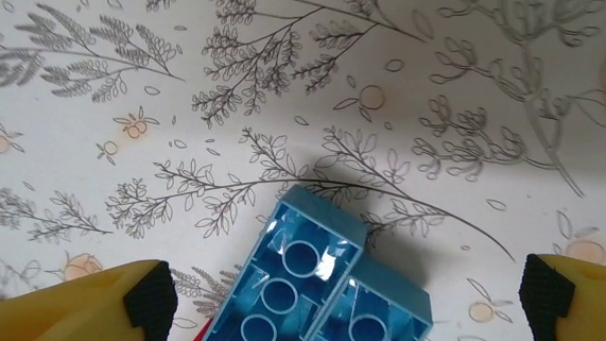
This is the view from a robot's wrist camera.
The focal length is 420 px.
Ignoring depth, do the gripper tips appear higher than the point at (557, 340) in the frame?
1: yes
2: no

1

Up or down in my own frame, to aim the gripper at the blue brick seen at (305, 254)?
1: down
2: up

1

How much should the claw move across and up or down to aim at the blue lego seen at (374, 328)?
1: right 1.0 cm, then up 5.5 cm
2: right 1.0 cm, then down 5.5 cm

2

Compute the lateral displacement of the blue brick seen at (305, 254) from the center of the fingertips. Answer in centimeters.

left 1.4 cm

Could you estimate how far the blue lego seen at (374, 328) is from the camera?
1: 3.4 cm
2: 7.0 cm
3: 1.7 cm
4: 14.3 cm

4

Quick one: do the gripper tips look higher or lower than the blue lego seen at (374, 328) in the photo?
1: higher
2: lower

1

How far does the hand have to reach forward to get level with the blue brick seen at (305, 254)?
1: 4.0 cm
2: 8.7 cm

1

